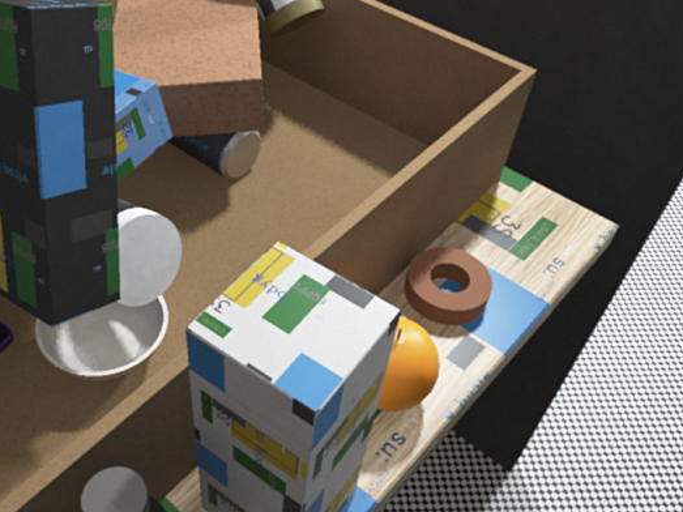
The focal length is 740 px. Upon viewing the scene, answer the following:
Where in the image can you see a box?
[286,400]

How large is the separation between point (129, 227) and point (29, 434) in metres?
0.160

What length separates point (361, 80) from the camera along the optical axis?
75.0cm

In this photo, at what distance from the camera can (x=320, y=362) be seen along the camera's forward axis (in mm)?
325

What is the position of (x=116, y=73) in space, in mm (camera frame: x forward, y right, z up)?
(541, -169, 138)

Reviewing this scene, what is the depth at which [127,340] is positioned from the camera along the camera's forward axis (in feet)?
1.782

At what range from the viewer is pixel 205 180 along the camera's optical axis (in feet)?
2.228

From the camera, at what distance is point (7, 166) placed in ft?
1.327

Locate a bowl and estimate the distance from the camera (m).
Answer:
[105, 340], 0.541 m

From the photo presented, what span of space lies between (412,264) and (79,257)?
28.2cm

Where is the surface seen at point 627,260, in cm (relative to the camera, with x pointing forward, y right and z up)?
(90.4, 33.2, -0.6)

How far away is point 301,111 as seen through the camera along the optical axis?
765 mm

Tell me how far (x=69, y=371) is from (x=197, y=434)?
140 mm

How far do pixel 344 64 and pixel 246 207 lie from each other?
0.197m

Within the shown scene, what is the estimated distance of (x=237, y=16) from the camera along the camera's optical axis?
0.666 m

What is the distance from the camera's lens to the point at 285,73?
810mm
